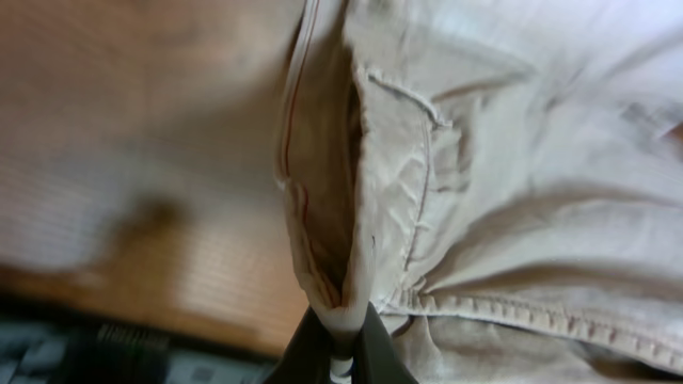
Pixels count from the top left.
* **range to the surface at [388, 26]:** 24.6cm
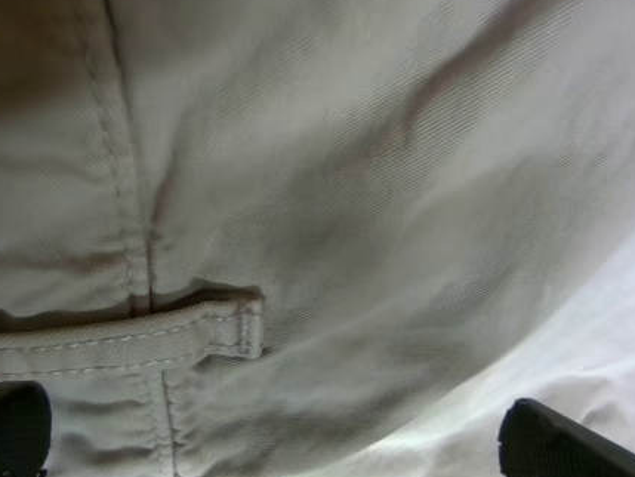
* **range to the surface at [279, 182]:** 8.1cm
